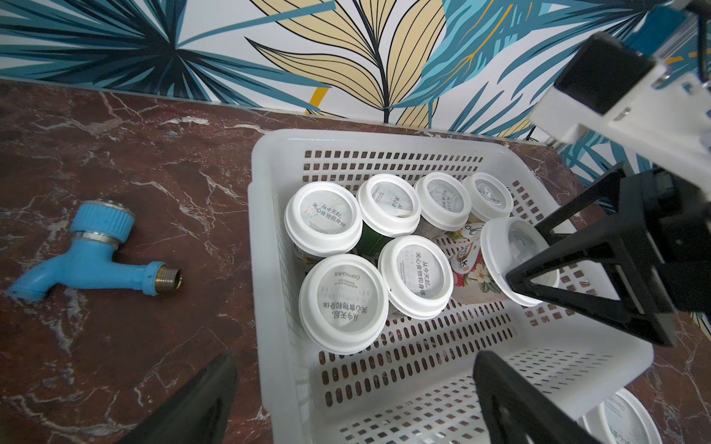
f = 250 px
From this vantage point, how far off is the basket near [261, 215] in cm?
18.2
how much to nudge the hand left or right for the basket near [261, 215]
Measure in cm. Positive means right.
-6.8
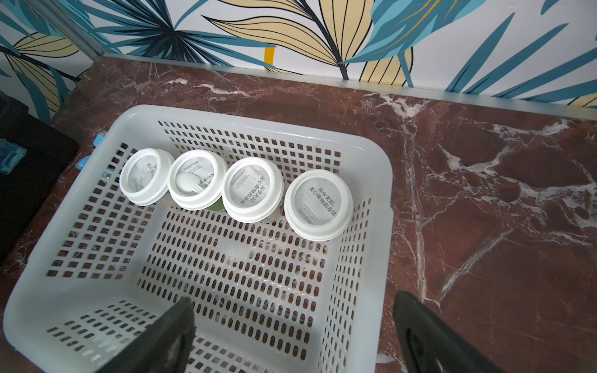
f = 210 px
From this vantage point, how far off is the small white spoon in cm?
25.3
how much to nudge the hand left or right for the small white spoon
Measure in cm. Count right as positive.
-13.2
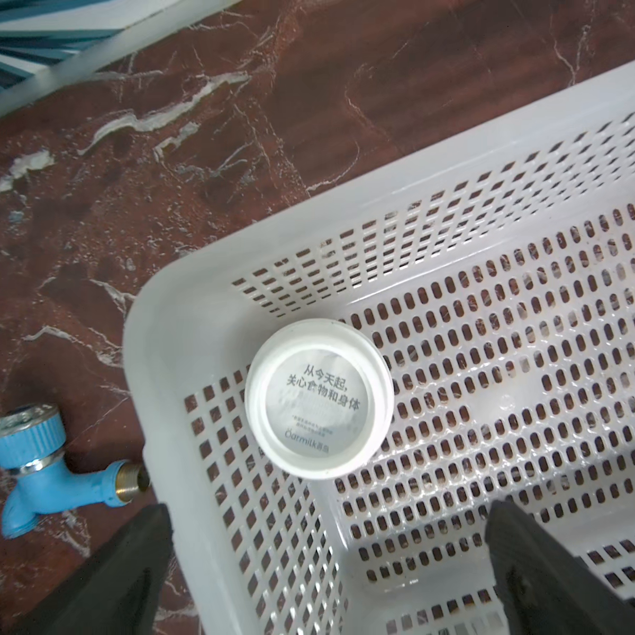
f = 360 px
From this vantage point, how far off is the small blue fitting near [41, 472] in cm?
23.5
how much to nudge the hand left or right for the small blue fitting near [41, 472]
Measure in cm. Use signs: + is right.
-18.9
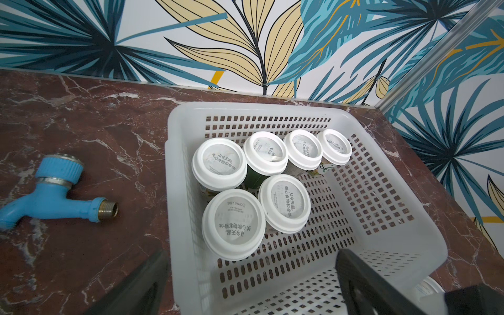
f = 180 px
From this vantage point, how far off is the blue tap fitting in cm?
20.4
how much to nudge the hand left or right for the blue tap fitting
Measure in cm. Use signs: + is right.
-22.8
